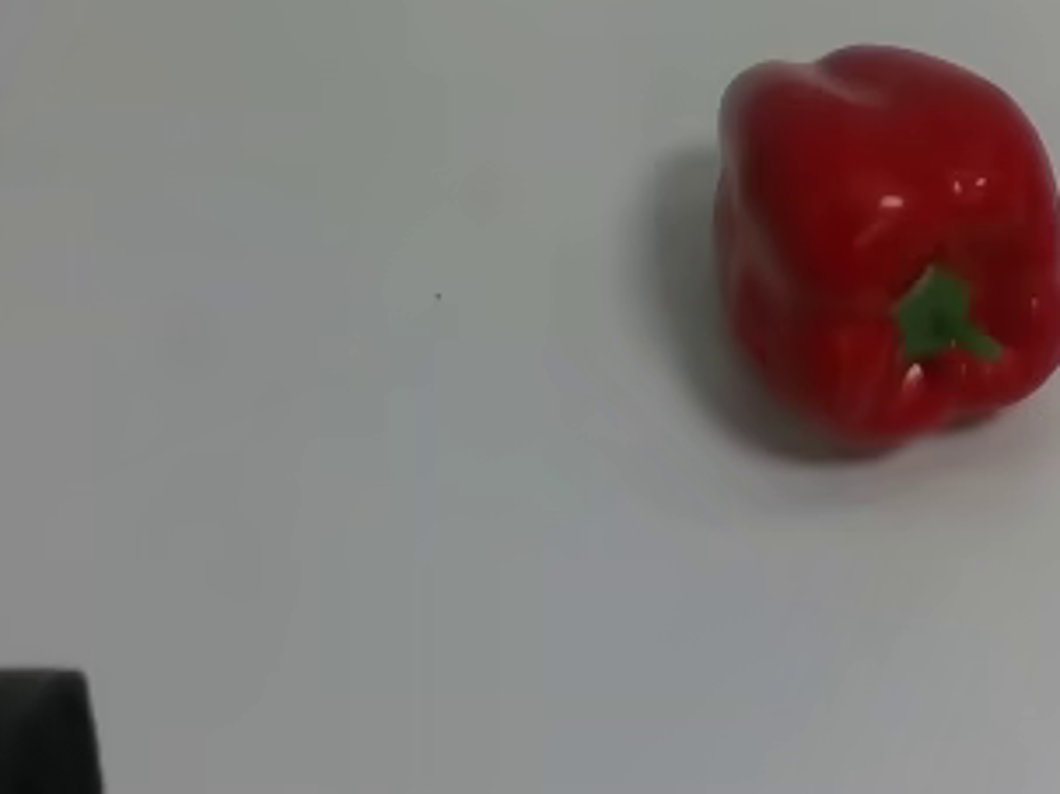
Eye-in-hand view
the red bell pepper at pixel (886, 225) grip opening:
7.5 centimeters.
